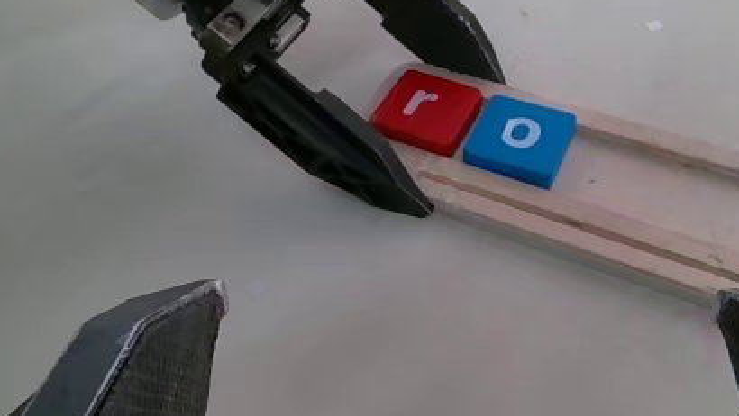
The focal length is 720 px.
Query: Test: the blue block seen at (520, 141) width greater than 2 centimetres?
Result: Yes
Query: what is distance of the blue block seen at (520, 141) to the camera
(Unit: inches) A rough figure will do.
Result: 9 inches
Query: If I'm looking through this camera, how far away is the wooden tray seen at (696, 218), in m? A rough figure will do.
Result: 0.23 metres
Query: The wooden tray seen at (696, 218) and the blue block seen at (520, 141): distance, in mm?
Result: 62 millimetres
